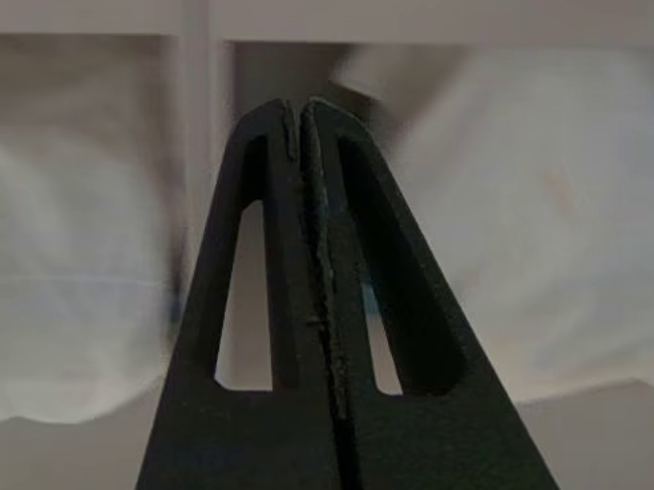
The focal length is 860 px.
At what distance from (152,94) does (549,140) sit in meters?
0.343

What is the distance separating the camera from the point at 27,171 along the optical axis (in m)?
0.726

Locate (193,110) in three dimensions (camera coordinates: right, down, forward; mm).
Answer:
(-90, -90, 558)

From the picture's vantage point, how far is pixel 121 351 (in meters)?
0.786

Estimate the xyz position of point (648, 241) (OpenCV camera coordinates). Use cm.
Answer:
(27.2, -0.6, 77.8)

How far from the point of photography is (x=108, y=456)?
88.3 cm

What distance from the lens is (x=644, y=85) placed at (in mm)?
689

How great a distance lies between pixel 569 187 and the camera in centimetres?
74.9

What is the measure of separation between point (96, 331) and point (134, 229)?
0.104m

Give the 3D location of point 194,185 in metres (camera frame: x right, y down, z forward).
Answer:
(-0.094, -0.043, 0.597)

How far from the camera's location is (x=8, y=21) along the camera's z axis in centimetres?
49.3

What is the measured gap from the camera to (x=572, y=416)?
0.859 meters

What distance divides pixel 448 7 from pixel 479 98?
0.624 feet

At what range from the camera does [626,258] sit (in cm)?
78.6

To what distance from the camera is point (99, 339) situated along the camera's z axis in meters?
0.786
